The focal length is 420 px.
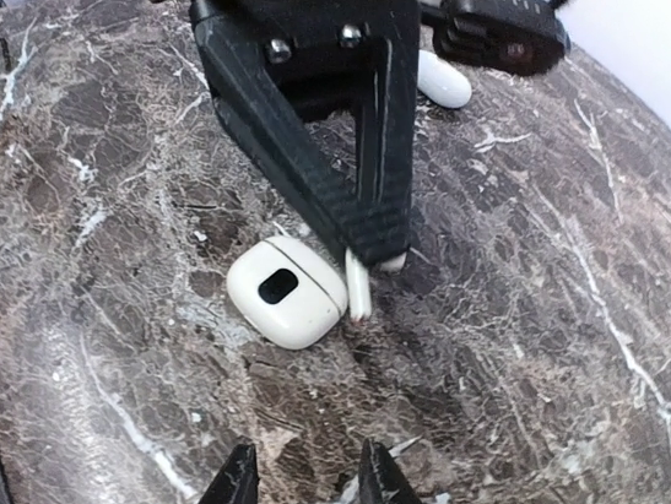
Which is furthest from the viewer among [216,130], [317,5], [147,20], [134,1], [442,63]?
[134,1]

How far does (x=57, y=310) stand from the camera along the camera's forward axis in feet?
0.58

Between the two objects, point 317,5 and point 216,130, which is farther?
point 216,130

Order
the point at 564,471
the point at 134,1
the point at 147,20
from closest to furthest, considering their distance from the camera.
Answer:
1. the point at 564,471
2. the point at 147,20
3. the point at 134,1

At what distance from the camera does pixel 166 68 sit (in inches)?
11.76

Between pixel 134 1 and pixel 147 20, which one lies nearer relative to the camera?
pixel 147 20

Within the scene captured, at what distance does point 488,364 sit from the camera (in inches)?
7.95

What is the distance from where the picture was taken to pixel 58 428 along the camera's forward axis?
5.83 inches

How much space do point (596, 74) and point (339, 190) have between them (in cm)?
51.7

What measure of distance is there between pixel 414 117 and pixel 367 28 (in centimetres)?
2.9

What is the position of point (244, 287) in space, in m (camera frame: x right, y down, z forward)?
(-0.040, 0.016, 0.181)

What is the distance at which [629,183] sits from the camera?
0.32 m

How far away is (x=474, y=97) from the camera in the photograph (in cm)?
33.7

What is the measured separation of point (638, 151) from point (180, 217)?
1.417 feet

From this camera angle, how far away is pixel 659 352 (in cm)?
22.2

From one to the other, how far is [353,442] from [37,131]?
289mm

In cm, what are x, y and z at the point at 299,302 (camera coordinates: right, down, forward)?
(-1.5, 2.2, 17.9)

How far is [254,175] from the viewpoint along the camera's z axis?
9.69 inches

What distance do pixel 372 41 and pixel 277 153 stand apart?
44 millimetres

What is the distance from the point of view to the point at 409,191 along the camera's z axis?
0.12 meters

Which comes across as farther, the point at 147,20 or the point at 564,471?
the point at 147,20

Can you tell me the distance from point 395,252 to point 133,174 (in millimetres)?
187

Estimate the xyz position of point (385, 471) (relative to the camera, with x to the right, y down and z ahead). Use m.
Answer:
(0.011, 0.046, 0.080)
